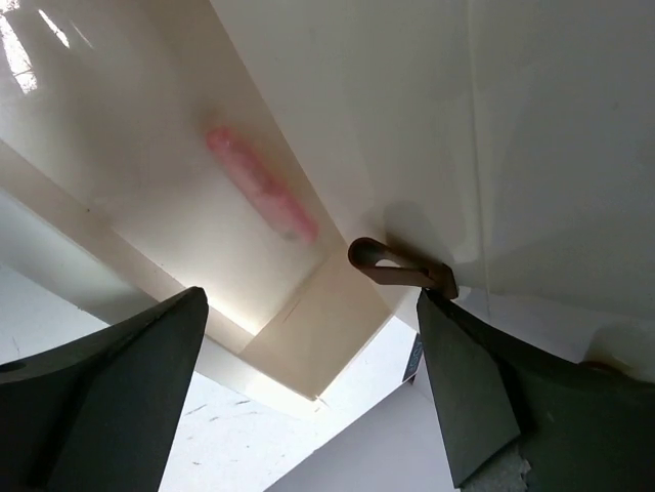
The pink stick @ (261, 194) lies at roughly 233 mm from the camera.
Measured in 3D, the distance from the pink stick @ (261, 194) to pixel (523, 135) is 185 mm.
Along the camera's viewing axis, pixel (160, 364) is 110 mm out.
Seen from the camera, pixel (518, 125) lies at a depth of 62 mm.
